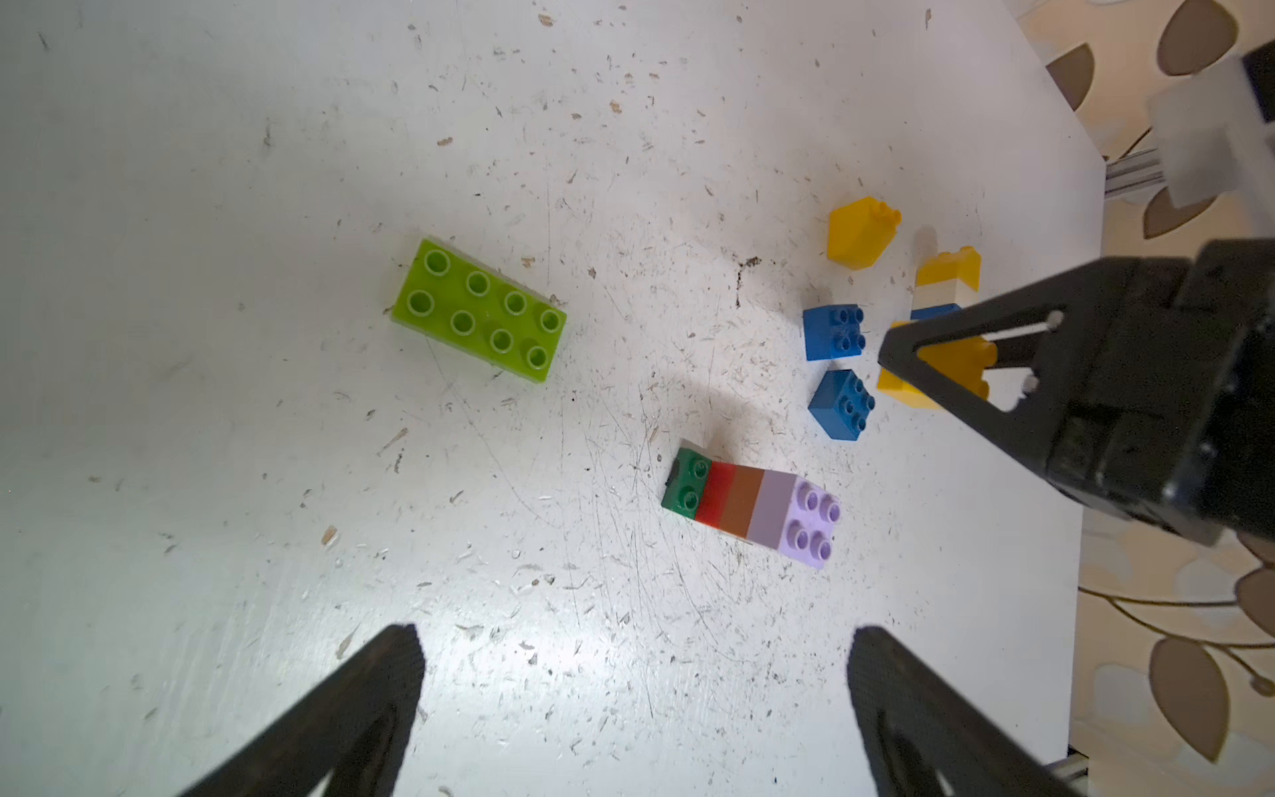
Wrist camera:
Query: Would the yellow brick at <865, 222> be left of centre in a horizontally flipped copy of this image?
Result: yes
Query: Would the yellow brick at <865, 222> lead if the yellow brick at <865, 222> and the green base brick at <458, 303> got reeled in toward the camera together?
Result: no
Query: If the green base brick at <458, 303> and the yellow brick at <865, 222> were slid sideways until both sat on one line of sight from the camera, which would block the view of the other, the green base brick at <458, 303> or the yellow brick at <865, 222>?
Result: the green base brick
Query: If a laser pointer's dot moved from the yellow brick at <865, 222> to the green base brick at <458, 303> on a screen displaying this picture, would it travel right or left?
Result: left
